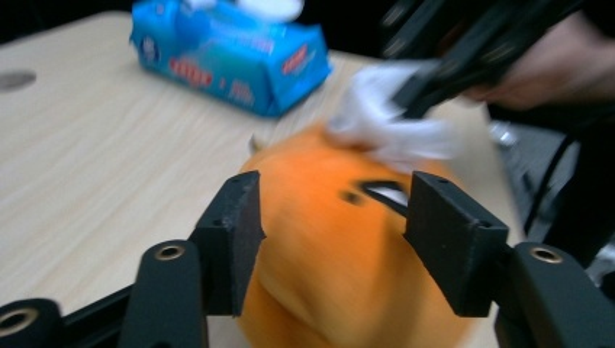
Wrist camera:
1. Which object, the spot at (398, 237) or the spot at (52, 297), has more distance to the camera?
the spot at (52, 297)
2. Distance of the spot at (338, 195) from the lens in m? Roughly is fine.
around 0.12 m
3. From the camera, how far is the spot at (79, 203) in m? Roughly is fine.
around 0.22 m
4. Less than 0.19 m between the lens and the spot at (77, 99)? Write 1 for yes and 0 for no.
0
